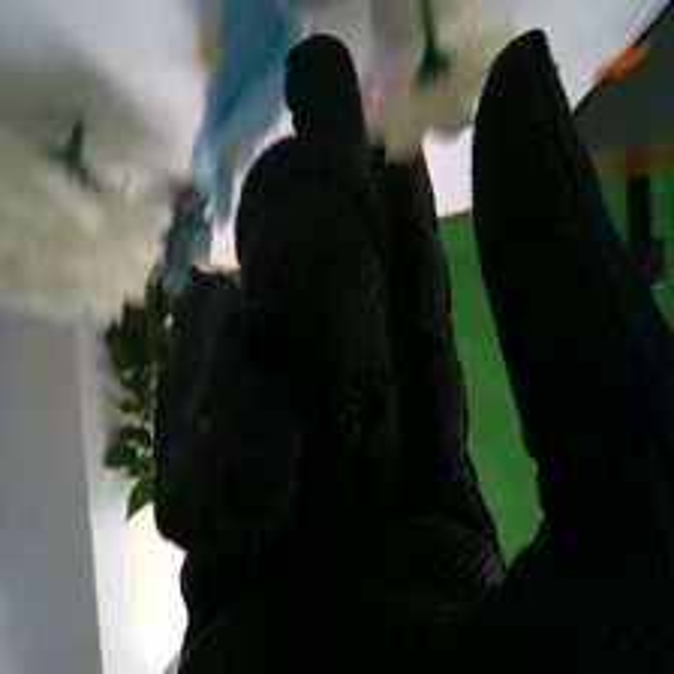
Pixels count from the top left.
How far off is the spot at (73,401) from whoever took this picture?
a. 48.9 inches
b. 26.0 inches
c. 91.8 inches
c. 91.8 inches
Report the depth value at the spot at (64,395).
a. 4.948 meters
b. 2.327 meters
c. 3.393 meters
b. 2.327 meters
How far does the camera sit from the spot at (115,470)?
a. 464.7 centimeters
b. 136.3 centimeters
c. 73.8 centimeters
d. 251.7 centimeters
d. 251.7 centimeters
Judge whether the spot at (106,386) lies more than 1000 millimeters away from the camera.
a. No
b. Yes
b. Yes
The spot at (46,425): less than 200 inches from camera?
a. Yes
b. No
a. Yes
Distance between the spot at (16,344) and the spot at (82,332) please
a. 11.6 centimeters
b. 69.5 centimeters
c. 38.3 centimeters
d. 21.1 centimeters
c. 38.3 centimeters
